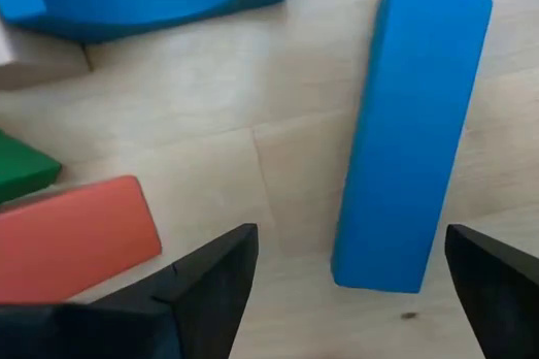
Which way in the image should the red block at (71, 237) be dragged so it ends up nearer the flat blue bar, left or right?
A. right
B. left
A
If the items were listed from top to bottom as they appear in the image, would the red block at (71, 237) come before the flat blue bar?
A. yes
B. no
B
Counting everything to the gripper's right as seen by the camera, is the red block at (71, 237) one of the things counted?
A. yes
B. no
B
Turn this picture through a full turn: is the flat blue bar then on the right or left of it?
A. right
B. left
A
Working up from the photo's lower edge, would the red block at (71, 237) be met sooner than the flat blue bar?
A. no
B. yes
B
